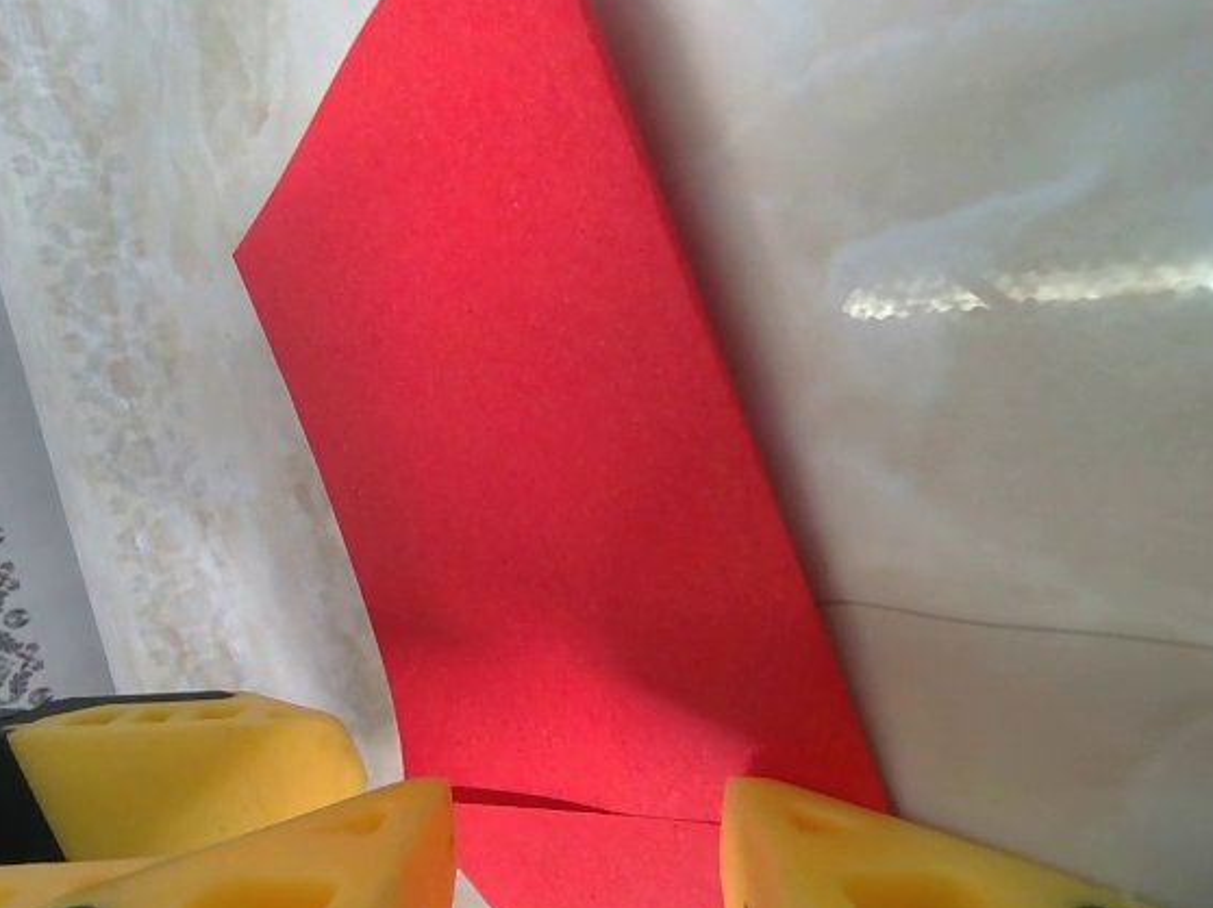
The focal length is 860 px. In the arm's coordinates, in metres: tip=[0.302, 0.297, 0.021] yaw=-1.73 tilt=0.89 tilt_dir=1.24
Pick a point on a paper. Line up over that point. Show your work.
Paper: at (522, 463)
Where the gripper would land: (675, 772)
Gap right in the image ≈ -0.025 m
Gap up in the image ≈ 0.032 m
Image right, in the arm's axes = (cos(yaw), sin(yaw)) = (cos(-1.73), sin(-1.73)) = (-0.159, -0.987)
Image up, in the arm's axes = (-sin(yaw), cos(yaw)) = (0.987, -0.159)
Move = gap right * image right + gap up * image up = -0.025 * (-0.159, -0.987) + 0.032 * (0.987, -0.159) = (0.036, 0.020) m
Target = tip + move = (0.302, 0.297) + (0.036, 0.020) = (0.338, 0.317) m
Distance to move = sqrt(0.036^2 + 0.020^2) = 0.041 m
Lined up to begin with (within 0.02 m)? 0.041 >= 0.02, so no
